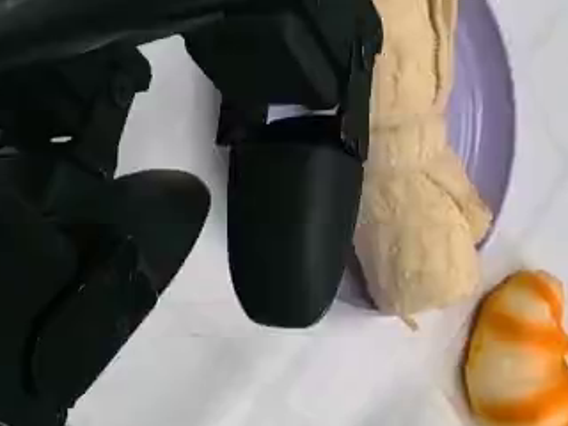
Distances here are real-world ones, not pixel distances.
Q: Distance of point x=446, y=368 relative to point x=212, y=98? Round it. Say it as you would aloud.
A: twenty-two centimetres
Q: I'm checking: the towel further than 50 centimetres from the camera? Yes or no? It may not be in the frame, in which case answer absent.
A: no
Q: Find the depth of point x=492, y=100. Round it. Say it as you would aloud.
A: forty centimetres
